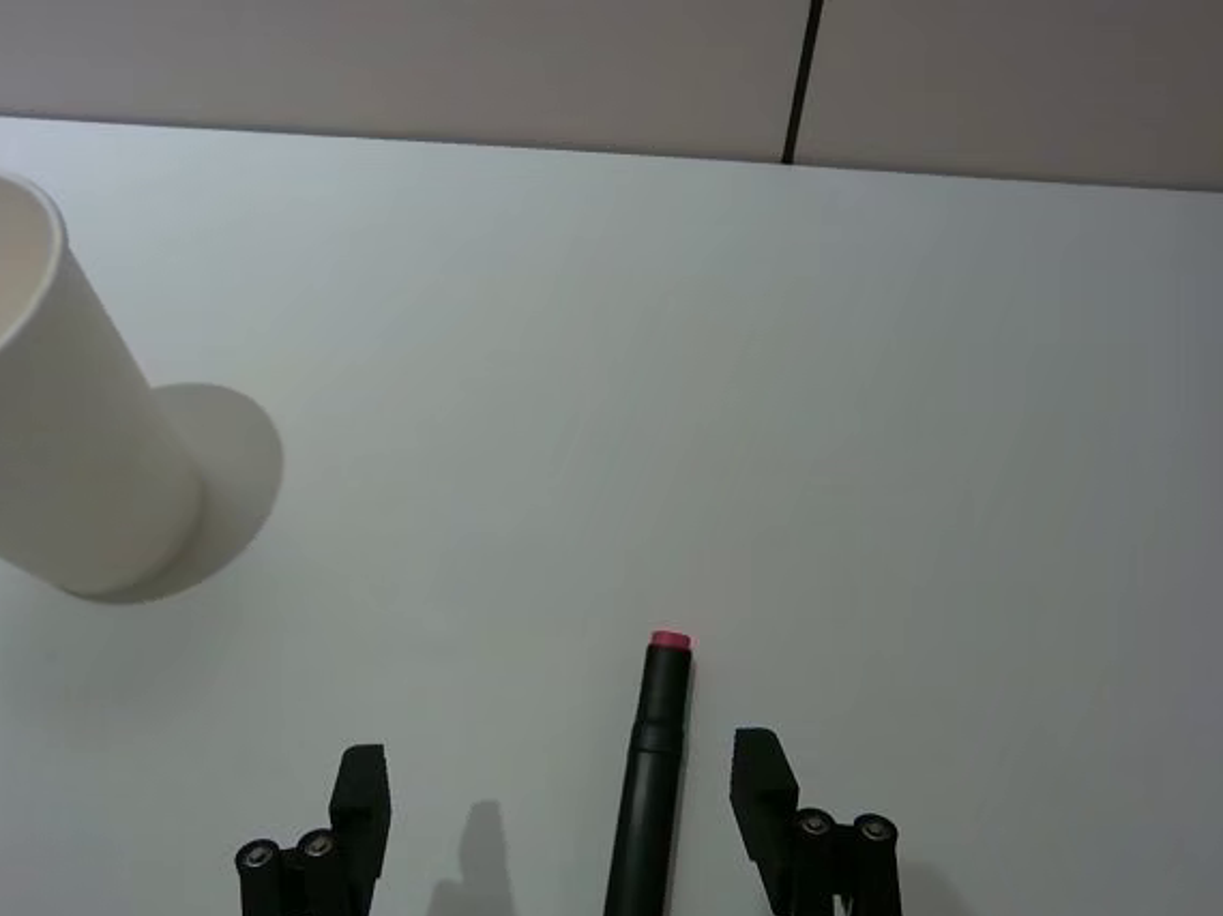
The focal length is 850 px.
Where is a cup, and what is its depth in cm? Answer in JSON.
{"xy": [13, 423], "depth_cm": 20.3}
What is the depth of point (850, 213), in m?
0.337
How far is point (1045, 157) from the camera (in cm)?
33.2
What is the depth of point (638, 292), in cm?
32.7
